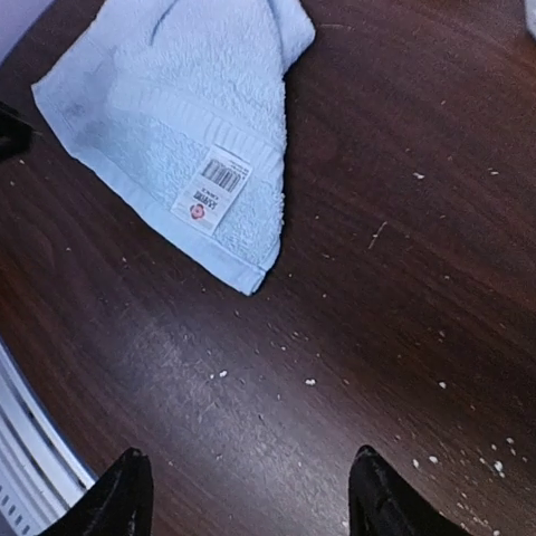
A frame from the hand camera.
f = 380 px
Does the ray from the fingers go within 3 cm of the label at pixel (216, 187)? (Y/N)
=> N.
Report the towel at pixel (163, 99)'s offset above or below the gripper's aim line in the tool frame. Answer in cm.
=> Up 9.5 cm.
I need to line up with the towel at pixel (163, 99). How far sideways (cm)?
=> Left 5.3 cm.
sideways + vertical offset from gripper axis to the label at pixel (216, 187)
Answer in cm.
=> Left 1.8 cm; up 4.1 cm.
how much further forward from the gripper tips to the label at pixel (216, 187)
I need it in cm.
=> 16.0 cm.
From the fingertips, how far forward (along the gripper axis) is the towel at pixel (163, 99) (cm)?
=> 18.7 cm.
